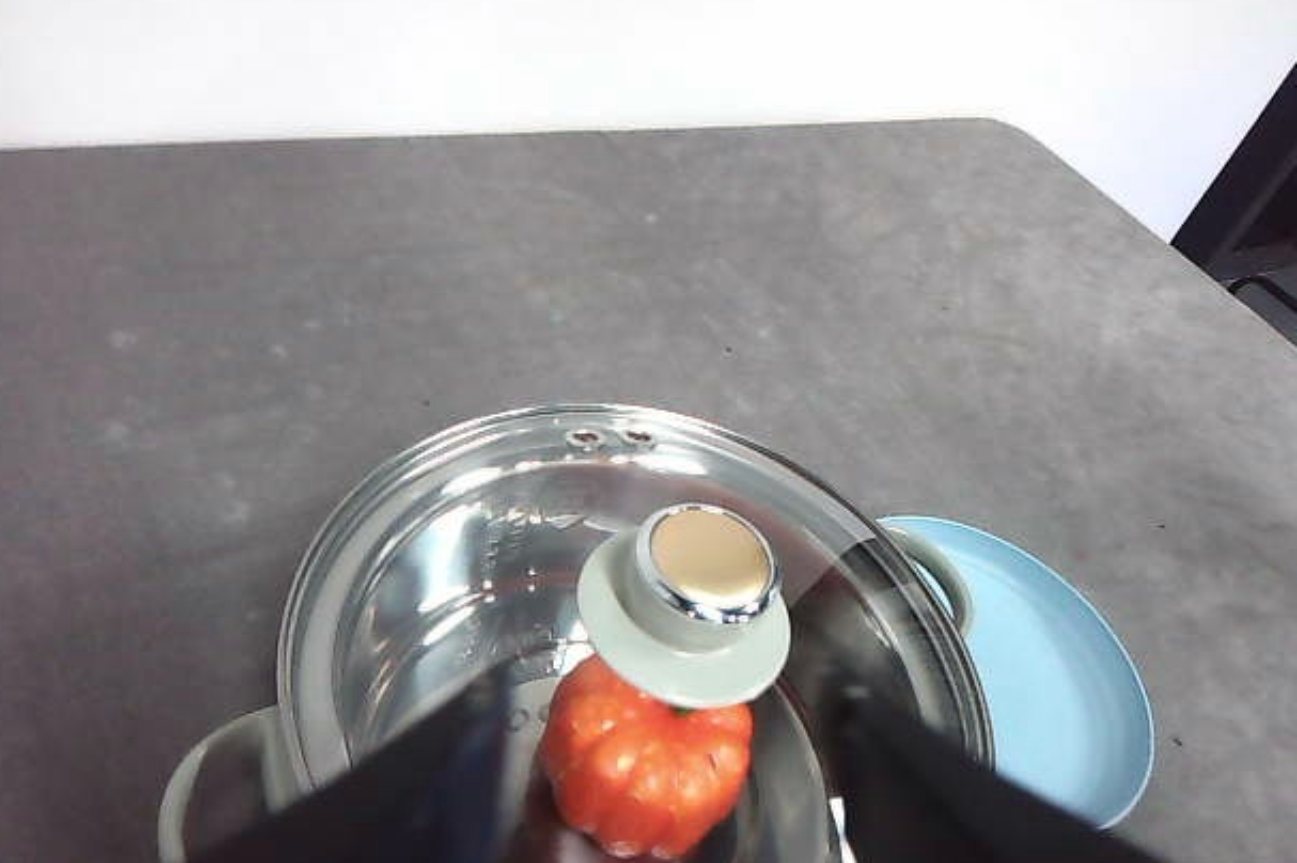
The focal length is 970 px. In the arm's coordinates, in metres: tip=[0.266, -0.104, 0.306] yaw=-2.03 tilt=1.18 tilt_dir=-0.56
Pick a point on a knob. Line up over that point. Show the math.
Knob: pixel (686, 601)
Spot straight below the gripper: below the picture
Gap right in the picture ~ 0.030 m
Gap up in the picture ~ 0.106 m
Picture right, in the arm's axes = (cos(yaw), sin(yaw)) = (cos(-2.03), sin(-2.03)) = (-0.443, -0.896)
Picture up, in the arm's axes = (-sin(yaw), cos(yaw)) = (0.896, -0.443)
Move = gap right * picture right + gap up * picture up = 0.030 * (-0.443, -0.896) + 0.106 * (0.896, -0.443) = (0.082, -0.074) m
New position = tip + move = (0.266, -0.104) + (0.082, -0.074) = (0.348, -0.178) m
Length of the move = sqrt(0.082**2 + (-0.074)**2) = 0.110 m
Lined up already (within 0.02 m)? 0.110 >= 0.02, so no
